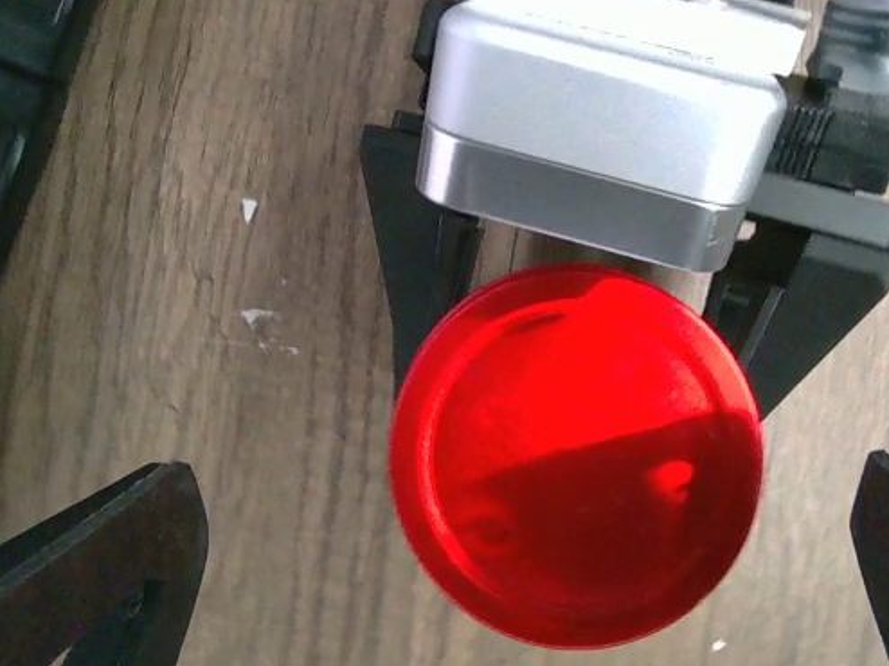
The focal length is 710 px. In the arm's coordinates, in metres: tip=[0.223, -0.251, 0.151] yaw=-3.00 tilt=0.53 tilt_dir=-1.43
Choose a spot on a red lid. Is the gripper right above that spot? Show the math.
Red lid: pixel (576, 436)
Going straight down, the gripper lands at: (530, 465)
Offset right in the picture ≈ 0.008 m
Offset up in the picture ≈ 0.005 m
Picture right, in the arm's axes = (cos(yaw), sin(yaw)) = (cos(-3.00), sin(-3.00)) = (-0.990, -0.141)
Picture up, in the arm's axes = (-sin(yaw), cos(yaw)) = (0.141, -0.990)
Move = offset right * picture right + offset up * picture up = 0.008 * (-0.990, -0.141) + 0.005 * (0.141, -0.990) = (-0.007, -0.006) m
New position = tip + move = (0.223, -0.251) + (-0.007, -0.006) = (0.216, -0.257) m
Distance to move = sqrt((-0.007)^2 + (-0.006)^2) = 0.009 m
Lined up (within 0.02 m)? 0.009 < 0.02, so yes
